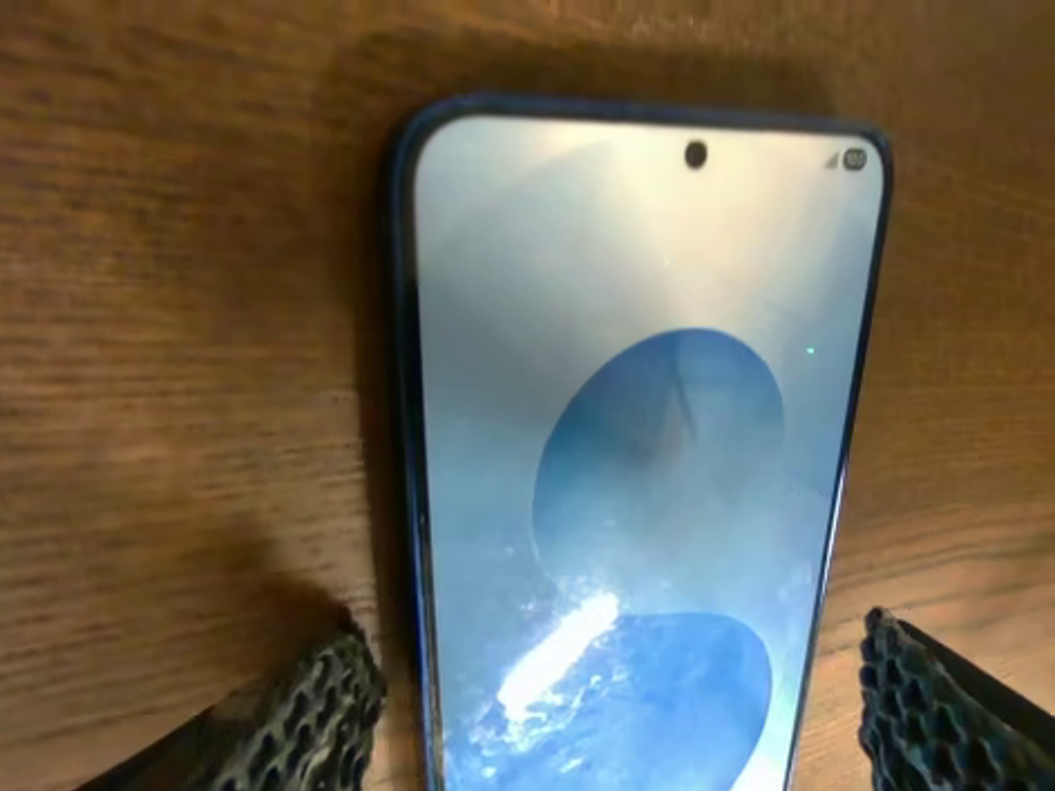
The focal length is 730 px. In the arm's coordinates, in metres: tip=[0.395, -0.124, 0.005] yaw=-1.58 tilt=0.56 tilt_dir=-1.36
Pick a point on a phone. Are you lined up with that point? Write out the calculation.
Phone: pixel (622, 727)
Going straight down, the gripper lands at: (574, 614)
Offset right in the image: about 0.008 m
Offset up in the image: about -0.025 m
Image right, in the arm's axes = (cos(yaw), sin(yaw)) = (cos(-1.58), sin(-1.58)) = (-0.009, -1.000)
Image up, in the arm's axes = (-sin(yaw), cos(yaw)) = (1.000, -0.009)
Move = offset right * image right + offset up * image up = 0.008 * (-0.009, -1.000) + (-0.025) * (1.000, -0.009) = (-0.025, -0.008) m
New position = tip + move = (0.395, -0.124) + (-0.025, -0.008) = (0.370, -0.132) m
Length of the move = sqrt((-0.025)^2 + (-0.008)^2) = 0.026 m
Lined up (within 0.02 m)? 0.026 >= 0.02, so no
